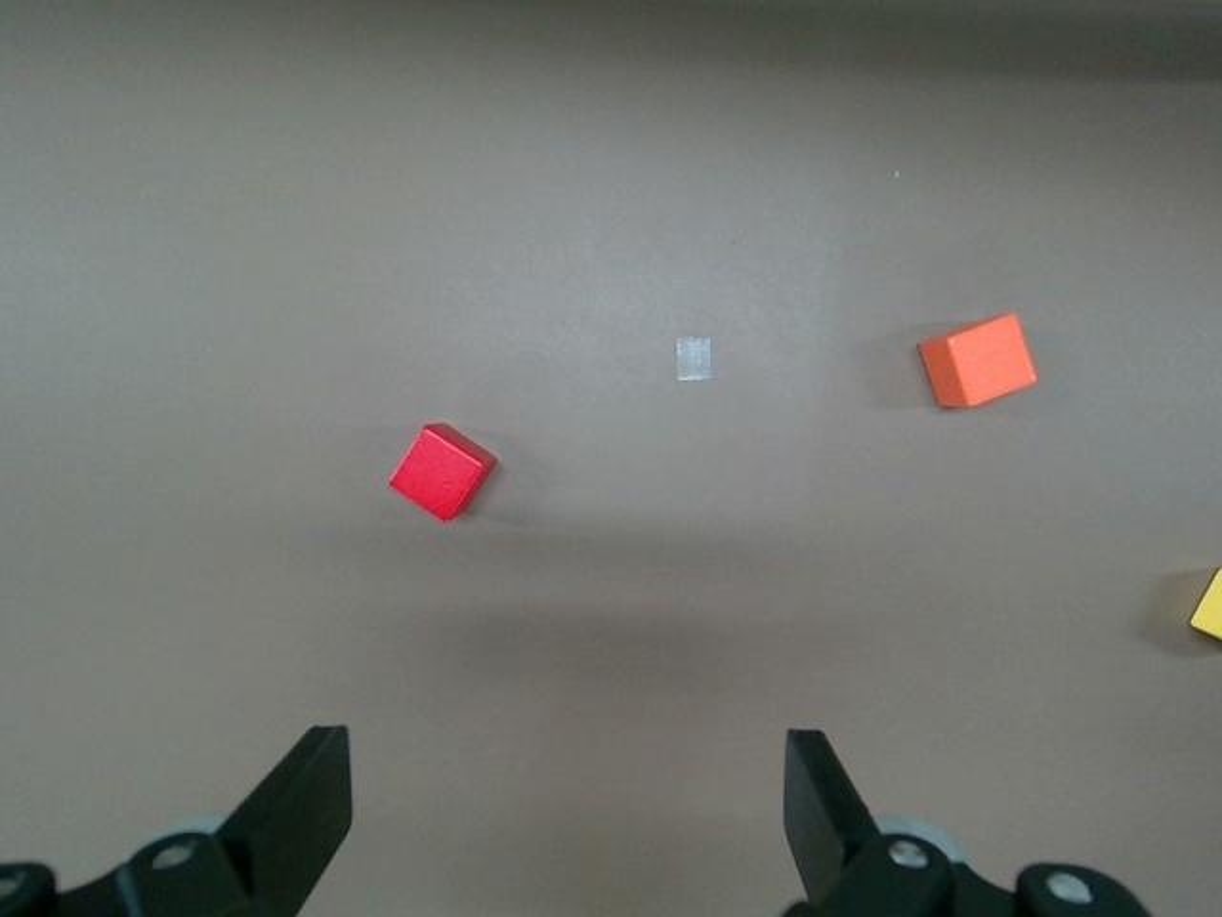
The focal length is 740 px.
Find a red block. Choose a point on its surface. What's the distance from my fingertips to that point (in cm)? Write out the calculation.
Where the fingertips would meet: at (570, 746), depth ≈ 16.4 cm
Red block: at (443, 469), depth ≈ 49.2 cm
Ahead = object depth − fingertip depth = 49.2 − 16.4 = 32.8 cm
Right of the fingertips ≈ -10.5 cm
Down from the fingertips ≈ -6.1 cm
Distance = √(ahead² + right² + down²) = √(32.8² + (-10.5)² + (-6.1)²) = 35.0 cm
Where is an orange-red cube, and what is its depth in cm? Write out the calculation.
Location: (978, 363)
Opposite edges: (966, 327), (991, 398)
Size in pixels = √((991 − 966)² + (398 − 327)²) = 75 px
Physical size ≈ 5.0 cm
Distance from the camera = focal length × physical size / size in pixels = 740 × 5.0 / 75 = 49.3 cm
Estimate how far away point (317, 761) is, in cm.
13.4
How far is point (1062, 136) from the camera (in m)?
0.52
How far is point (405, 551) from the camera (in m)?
0.55
